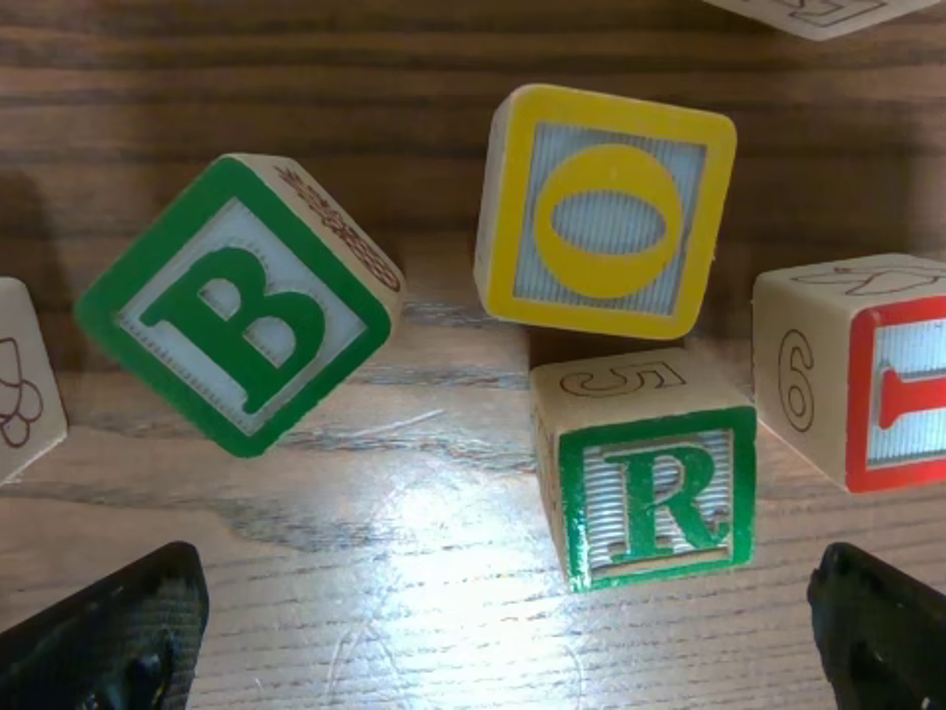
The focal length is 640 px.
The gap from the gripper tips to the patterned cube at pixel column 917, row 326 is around 7.1 cm.
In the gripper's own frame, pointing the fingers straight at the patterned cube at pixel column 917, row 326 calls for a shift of 6.0 cm right and 3.6 cm up.
